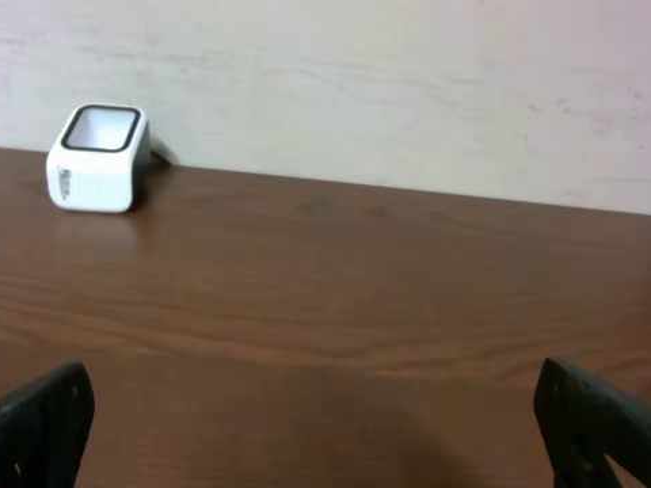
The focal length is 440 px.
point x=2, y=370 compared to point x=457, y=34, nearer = point x=2, y=370
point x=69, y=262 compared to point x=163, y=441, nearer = point x=163, y=441
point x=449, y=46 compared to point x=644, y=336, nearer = point x=644, y=336
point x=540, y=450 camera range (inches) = 11.1
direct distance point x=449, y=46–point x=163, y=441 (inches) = 19.9
